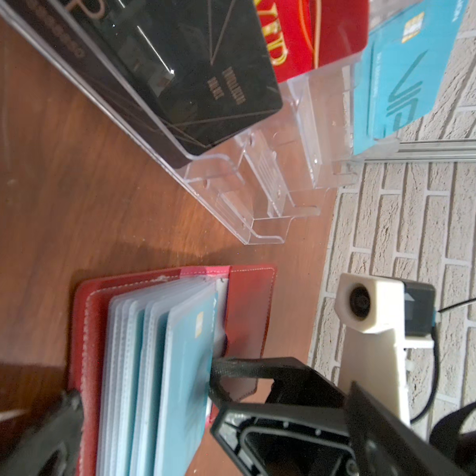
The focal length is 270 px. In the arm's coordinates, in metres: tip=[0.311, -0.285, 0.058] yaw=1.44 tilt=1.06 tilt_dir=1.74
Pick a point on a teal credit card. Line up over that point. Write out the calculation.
Teal credit card: at (400, 68)
Going straight down, the gripper lands at: (165, 381)
Error right in the picture ≈ 0.120 m
Error up in the picture ≈ 0.130 m
Picture right, in the arm's axes = (cos(yaw), sin(yaw)) = (cos(1.44), sin(1.44)) = (0.130, 0.991)
Picture up, in the arm's axes = (-sin(yaw), cos(yaw)) = (-0.991, 0.130)
Move = error right · picture right + error up · picture up = 0.120 · (0.130, 0.991) + 0.130 · (-0.991, 0.130) = (-0.113, 0.136) m
Goal = tip + move = (0.311, -0.285) + (-0.113, 0.136) = (0.198, -0.149) m
Length of the move = √((-0.113)² + 0.136²) = 0.177 m
Lined up already (within 0.02 m)? 0.177 ≥ 0.02, so no
